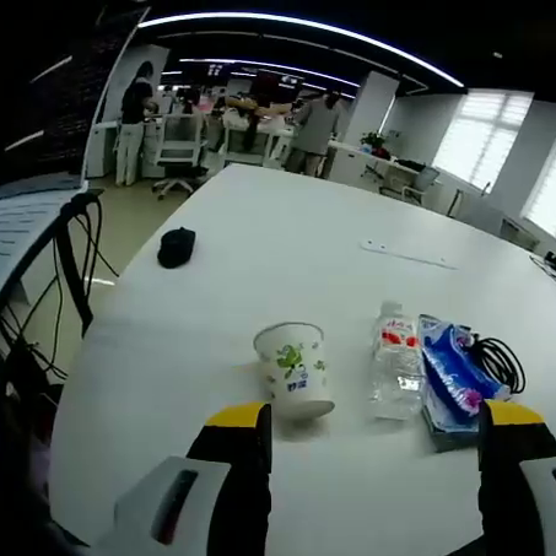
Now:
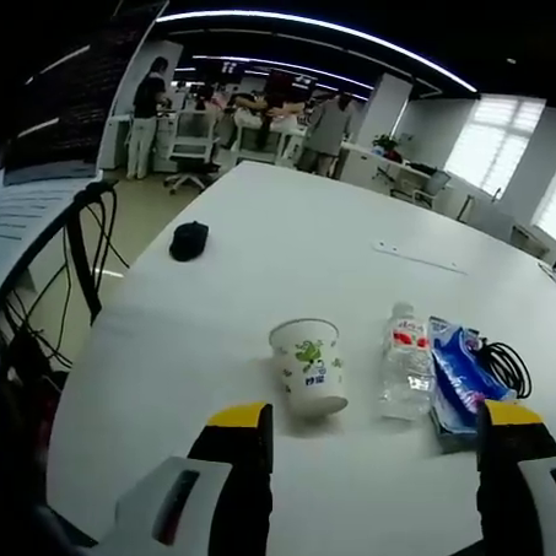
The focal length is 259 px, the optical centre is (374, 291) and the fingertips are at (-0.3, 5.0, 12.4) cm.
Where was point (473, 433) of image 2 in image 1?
[467, 432]
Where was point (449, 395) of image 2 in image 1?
[441, 394]
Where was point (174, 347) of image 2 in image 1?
[164, 355]
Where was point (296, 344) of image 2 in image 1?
[277, 349]
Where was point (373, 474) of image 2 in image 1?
[365, 475]
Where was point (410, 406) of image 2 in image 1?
[401, 406]
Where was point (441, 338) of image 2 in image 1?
[431, 335]
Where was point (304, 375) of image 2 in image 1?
[286, 381]
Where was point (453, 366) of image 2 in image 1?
[444, 364]
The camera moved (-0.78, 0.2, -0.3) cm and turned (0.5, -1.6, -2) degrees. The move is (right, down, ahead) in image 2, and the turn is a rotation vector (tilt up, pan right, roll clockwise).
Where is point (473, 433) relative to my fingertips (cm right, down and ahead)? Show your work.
Same point in image 1: (467, 432)
Lens distortion: too large to triangulate
Depth: about 24.2 cm
Right of the camera: about 11.0 cm
Down from the camera: about 15.9 cm
Offset = (right, down, depth) - fingertips = (11.0, 15.9, 24.2) - (-0.3, 5.0, 12.4) = (11.3, 10.9, 11.8) cm
If I closed now, would that point be between the fingertips? no
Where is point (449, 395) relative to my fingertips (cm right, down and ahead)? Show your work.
Same point in image 1: (441, 394)
Lens distortion: too large to triangulate
Depth: about 29.7 cm
Right of the camera: about 9.5 cm
Down from the camera: about 13.1 cm
Offset = (right, down, depth) - fingertips = (9.5, 13.1, 29.7) - (-0.3, 5.0, 12.4) = (9.8, 8.1, 17.3) cm
If I closed now, would that point be between the fingertips? no
